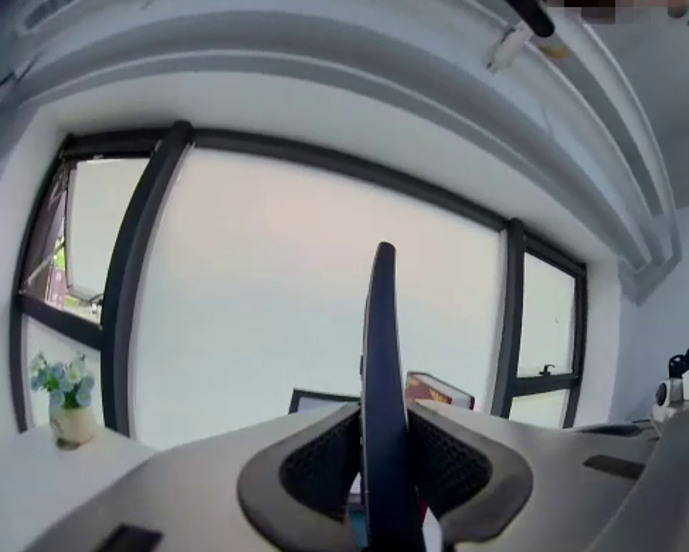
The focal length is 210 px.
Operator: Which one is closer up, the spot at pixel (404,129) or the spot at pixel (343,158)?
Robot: The spot at pixel (404,129)
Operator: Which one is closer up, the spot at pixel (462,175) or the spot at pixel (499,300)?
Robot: The spot at pixel (462,175)
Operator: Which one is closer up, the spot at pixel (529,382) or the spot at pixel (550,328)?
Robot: The spot at pixel (529,382)
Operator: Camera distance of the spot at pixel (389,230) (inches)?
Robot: Roughly 35 in
